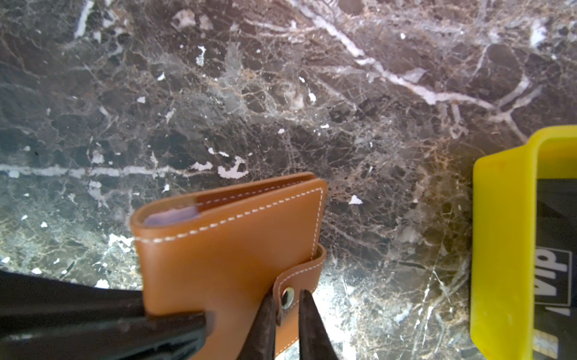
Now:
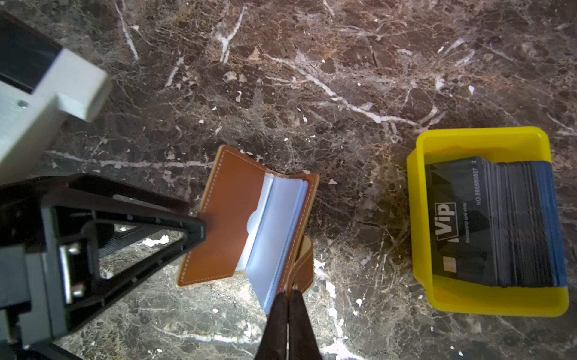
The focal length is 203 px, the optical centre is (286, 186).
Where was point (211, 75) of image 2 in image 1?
[152, 17]
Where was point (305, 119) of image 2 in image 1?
[312, 96]
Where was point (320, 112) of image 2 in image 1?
[337, 86]
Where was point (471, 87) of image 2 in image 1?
out of view
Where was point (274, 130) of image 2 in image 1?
[262, 116]
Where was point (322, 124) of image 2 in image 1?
[340, 106]
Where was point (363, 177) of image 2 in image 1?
[403, 192]
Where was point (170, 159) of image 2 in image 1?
[98, 163]
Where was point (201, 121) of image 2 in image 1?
[141, 99]
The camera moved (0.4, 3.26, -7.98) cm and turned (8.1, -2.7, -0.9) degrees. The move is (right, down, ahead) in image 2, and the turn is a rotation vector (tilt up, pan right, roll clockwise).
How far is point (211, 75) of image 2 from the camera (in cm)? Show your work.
Match in image 1: (152, 17)
Lens distortion: small, but non-square pixels can throw off triangulation
Depth ≈ 23.8 cm
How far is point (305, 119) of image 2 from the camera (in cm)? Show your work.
Match in image 1: (312, 96)
Lens distortion: small
Corrected for the turn = (312, 96) rotated by (-8.1, 2.7, 0.9) degrees = (321, 128)
Disparity in x = 321 - 305 = 16 px
Pixels from centre = 321 - 286 = 35 px
Depth = (focal length × move right - pixels from centre × move ahead) / disparity = (203 × 0.4 - 35 × (-7.98)) / 16 = (81.2 - (-279.3)) / 16 = 360.5 / 16 = 22.5 cm
